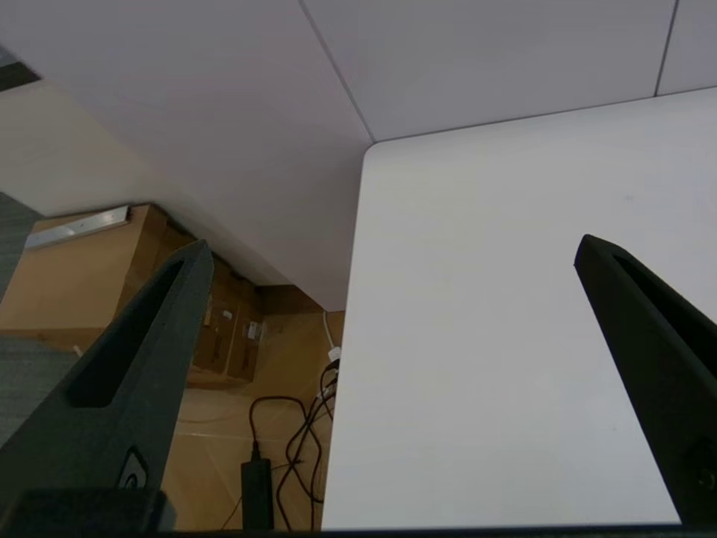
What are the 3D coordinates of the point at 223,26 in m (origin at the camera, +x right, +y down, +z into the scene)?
(-0.169, -0.304, 0.606)

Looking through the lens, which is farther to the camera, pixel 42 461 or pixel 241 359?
pixel 241 359

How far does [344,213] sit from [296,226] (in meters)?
0.132

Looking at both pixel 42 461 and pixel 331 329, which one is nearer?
pixel 42 461

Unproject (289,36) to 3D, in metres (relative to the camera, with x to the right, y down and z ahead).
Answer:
(-0.087, -0.293, 0.612)

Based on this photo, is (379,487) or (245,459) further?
(245,459)

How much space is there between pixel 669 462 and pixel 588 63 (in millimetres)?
644

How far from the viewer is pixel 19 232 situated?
2526mm

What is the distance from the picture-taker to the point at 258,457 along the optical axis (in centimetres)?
146.7

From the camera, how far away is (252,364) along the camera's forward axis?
159.7 centimetres

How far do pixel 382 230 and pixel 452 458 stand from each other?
1.087 feet

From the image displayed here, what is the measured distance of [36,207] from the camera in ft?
4.092

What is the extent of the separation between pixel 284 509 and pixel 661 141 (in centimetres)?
129.0

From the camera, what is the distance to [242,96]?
2.362 feet

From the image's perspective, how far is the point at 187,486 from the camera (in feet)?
4.973

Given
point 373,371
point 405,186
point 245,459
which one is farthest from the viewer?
point 245,459

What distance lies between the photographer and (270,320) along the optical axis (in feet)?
5.482

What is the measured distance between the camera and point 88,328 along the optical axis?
1.062 m

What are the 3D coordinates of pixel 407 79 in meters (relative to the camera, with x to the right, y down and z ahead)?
(0.067, -0.259, 0.661)

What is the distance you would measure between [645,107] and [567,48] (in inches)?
6.08

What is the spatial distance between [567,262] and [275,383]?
1.164 metres

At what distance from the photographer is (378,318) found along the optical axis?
656 mm

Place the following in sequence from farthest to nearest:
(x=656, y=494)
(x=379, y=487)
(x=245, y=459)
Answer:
(x=245, y=459) → (x=379, y=487) → (x=656, y=494)
